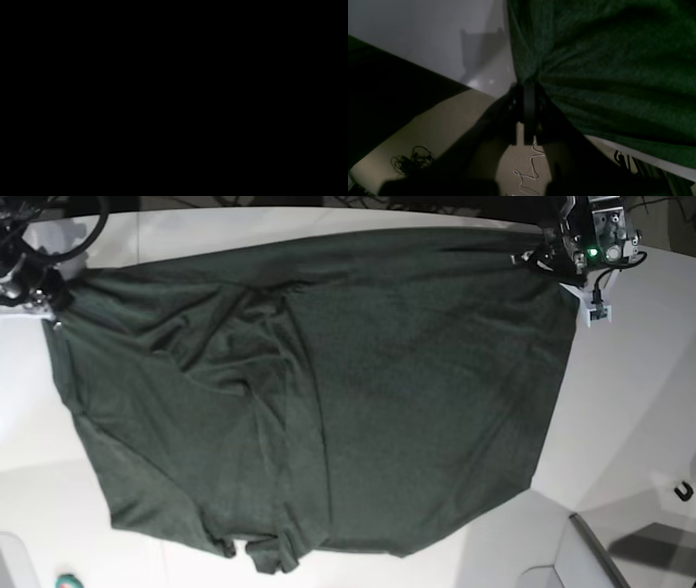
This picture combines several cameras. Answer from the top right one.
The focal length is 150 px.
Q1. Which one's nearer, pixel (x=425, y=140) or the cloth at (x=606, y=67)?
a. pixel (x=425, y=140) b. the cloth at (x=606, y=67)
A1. b. the cloth at (x=606, y=67)

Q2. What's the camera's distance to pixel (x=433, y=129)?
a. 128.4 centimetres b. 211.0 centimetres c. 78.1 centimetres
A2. a. 128.4 centimetres

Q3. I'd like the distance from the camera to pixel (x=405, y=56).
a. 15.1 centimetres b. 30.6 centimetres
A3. a. 15.1 centimetres

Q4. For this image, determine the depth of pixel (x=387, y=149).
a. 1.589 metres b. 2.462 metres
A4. a. 1.589 metres

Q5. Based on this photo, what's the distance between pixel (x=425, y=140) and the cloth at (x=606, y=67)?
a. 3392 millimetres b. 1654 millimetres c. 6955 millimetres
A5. b. 1654 millimetres

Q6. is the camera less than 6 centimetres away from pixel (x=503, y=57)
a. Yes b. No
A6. b. No

